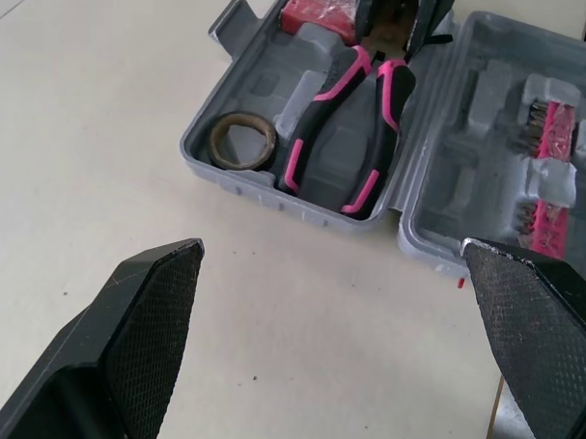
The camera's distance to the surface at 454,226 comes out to 211 millimeters.
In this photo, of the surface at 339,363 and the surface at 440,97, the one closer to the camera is the surface at 339,363.
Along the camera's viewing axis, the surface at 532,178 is 215 millimeters out.
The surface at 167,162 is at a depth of 227 millimeters.
